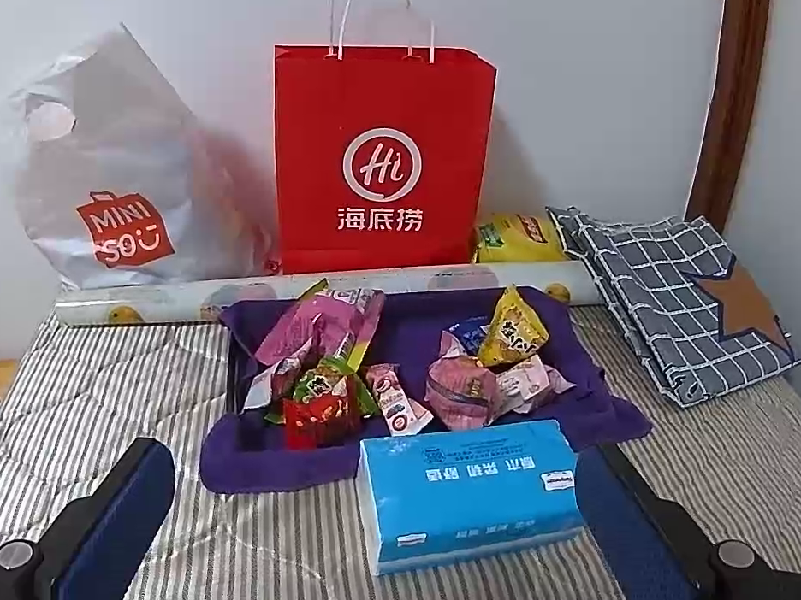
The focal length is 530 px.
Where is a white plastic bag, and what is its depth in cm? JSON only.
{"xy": [110, 185], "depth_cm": 46.6}
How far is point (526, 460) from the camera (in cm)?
34.8
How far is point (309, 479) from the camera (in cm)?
38.4
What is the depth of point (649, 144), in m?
0.721
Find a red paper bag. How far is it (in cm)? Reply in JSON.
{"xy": [382, 159], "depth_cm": 54.8}
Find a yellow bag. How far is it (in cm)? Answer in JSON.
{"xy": [517, 238], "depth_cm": 66.8}
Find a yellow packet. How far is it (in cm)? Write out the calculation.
Location: (510, 336)
Opposite edges: (492, 317), (527, 359)
Size in pixels = sqrt((527 - 492)^2 + (359 - 317)^2) = 55 px
Physical size: about 5.2 cm
Distance = focal length * physical size / size in pixels = 530 * 5.2 / 55 = 50.1 cm
